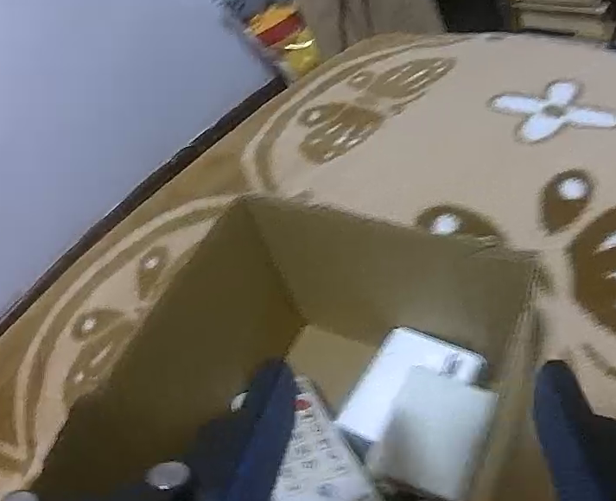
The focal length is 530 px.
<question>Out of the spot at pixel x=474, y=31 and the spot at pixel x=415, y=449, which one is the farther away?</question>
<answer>the spot at pixel x=474, y=31</answer>
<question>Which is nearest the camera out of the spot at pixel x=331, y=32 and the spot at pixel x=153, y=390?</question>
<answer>The spot at pixel x=153, y=390 is closest.</answer>
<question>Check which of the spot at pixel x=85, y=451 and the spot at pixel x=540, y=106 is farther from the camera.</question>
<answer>Farther: the spot at pixel x=540, y=106</answer>
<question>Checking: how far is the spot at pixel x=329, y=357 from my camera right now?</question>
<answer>Close to 0.296 m.</answer>
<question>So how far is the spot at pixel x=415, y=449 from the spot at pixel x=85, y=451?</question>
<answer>Looks like 0.132 m.</answer>
